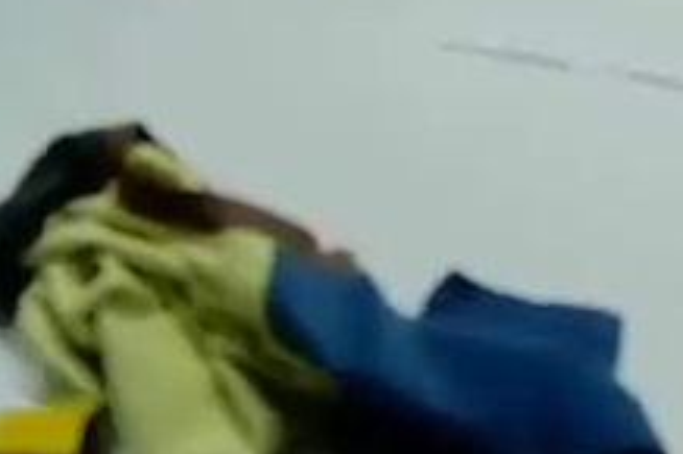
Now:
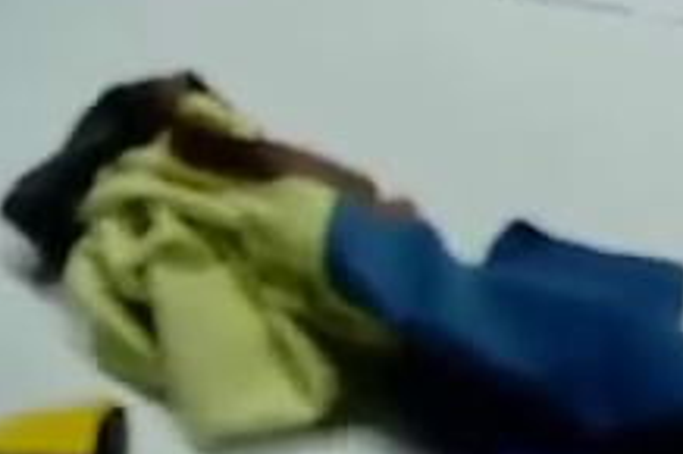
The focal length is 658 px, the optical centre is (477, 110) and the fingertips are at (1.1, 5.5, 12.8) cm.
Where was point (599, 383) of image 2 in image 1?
[532, 430]
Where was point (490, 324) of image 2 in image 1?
[426, 372]
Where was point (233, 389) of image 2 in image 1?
[178, 433]
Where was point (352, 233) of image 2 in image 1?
[293, 283]
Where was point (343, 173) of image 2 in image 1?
[283, 225]
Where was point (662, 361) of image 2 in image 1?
[593, 408]
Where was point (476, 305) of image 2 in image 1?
[413, 354]
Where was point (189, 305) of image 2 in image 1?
[136, 351]
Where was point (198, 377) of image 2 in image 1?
[145, 421]
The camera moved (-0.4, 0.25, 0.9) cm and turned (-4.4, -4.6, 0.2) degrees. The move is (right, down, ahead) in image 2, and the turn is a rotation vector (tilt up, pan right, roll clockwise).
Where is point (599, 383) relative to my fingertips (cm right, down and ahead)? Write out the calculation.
In image 1: (532, 430)
Lens distortion: too large to triangulate
Estimated depth: about 17.9 cm
Right of the camera: about 3.6 cm
Down from the camera: about 8.0 cm
Offset = (right, down, depth) - fingertips = (3.6, 8.0, 17.9) - (1.1, 5.5, 12.8) = (2.5, 2.5, 5.1) cm
Would closing now pinch that exact spot? no
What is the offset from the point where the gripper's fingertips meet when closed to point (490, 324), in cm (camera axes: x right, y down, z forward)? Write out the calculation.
In image 1: (426, 372)
Lens distortion: too large to triangulate
Estimated depth: about 19.5 cm
Right of the camera: about 0.4 cm
Down from the camera: about 6.6 cm
Offset = (right, down, depth) - fingertips = (0.4, 6.6, 19.5) - (1.1, 5.5, 12.8) = (-0.7, 1.1, 6.7) cm
Would closing now pinch that exact spot? no
